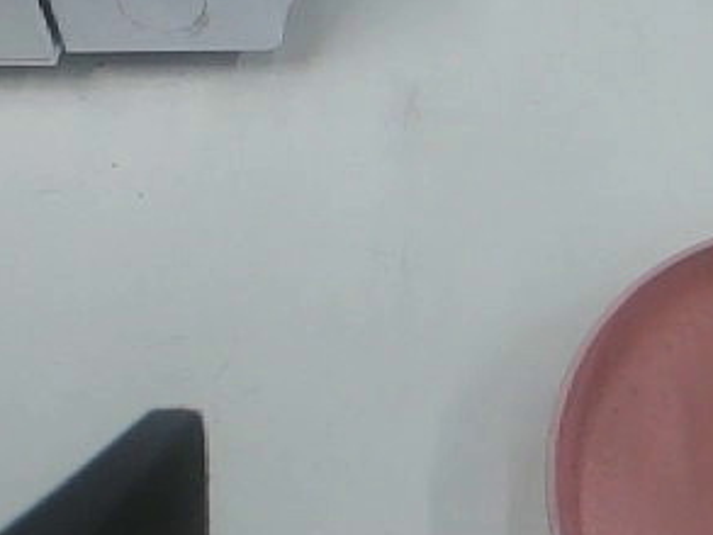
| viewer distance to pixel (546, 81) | 0.483 m |
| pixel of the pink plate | (636, 485) |
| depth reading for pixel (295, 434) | 0.390 m |
